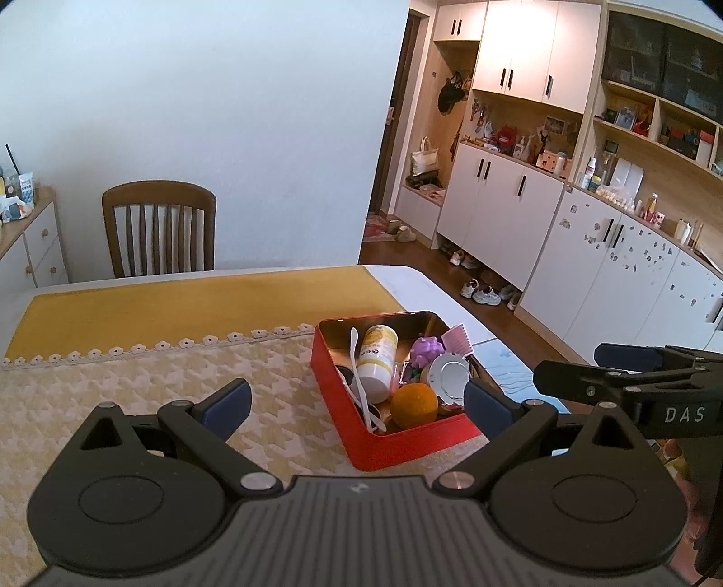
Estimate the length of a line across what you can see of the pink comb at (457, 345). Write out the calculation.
Actual size ≈ 4.0 cm
Endpoints: (451, 328), (462, 356)
Apparent size = √((462 - 451)² + (356 - 328)²) = 30 px
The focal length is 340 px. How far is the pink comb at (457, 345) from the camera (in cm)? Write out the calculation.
Distance = focal length · actual size / apparent size = 340 · 4.0 / 30 = 45.3 cm
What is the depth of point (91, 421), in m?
0.07
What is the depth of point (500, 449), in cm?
7.0
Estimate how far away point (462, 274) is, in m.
2.60
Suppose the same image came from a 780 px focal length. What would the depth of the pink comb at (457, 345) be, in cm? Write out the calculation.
Distance = focal length · actual size / apparent size = 780 · 4.0 / 30 = 104.0 cm
